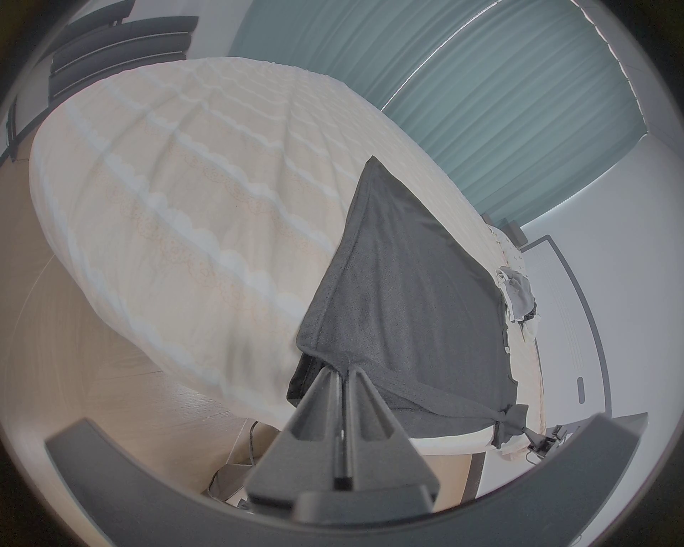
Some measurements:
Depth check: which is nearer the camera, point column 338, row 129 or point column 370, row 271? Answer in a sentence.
I'd say point column 370, row 271.
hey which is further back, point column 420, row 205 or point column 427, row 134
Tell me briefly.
Point column 427, row 134.
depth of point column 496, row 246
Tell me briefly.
Roughly 41.2 inches from the viewpoint.
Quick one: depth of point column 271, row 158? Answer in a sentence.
It's roughly 7.4 inches from the lens.
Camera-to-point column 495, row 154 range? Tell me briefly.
Looks like 43.4 inches.
